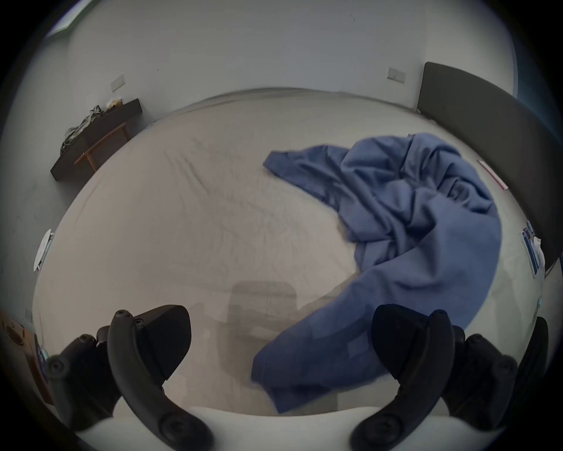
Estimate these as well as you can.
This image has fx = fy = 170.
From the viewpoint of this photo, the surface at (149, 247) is 157 mm away.
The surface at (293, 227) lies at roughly 167 mm from the camera.
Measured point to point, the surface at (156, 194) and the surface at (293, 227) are 228 mm apart.
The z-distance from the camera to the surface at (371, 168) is 186 mm.
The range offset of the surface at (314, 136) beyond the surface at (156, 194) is 94 mm.
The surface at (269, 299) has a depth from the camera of 123 mm.
